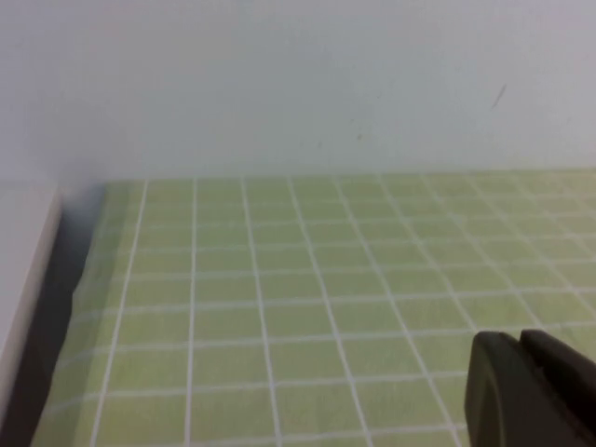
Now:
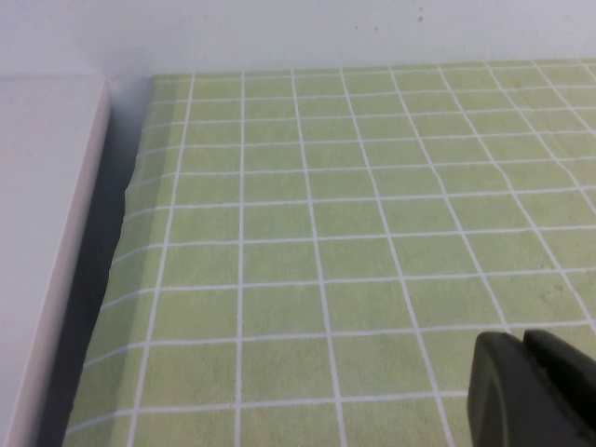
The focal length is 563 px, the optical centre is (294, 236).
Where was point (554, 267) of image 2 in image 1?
hidden
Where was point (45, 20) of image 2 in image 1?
[0, 130]
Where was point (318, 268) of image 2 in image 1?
[268, 379]
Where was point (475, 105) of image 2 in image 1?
[415, 213]
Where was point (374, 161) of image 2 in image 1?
[323, 267]
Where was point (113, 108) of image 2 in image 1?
[64, 213]
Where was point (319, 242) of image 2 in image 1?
[270, 351]
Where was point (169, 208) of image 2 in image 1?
[119, 318]
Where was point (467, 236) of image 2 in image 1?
[413, 342]
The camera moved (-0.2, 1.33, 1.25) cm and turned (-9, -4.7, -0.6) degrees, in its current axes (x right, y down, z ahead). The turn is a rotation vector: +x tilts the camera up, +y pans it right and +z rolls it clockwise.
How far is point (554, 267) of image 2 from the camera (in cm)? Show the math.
Match in image 1: hidden, so can't triangulate
Depth ≈ 37.6 cm
